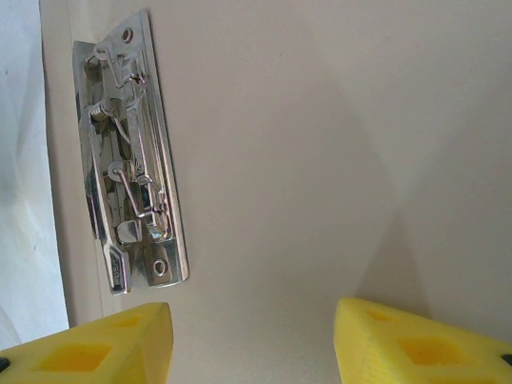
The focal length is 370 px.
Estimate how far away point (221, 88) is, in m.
0.120
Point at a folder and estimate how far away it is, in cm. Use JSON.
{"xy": [344, 91], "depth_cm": 9.6}
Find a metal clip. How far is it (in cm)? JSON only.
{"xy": [126, 158], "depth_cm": 13.3}
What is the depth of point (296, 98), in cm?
10.4
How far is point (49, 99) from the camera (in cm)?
18.0
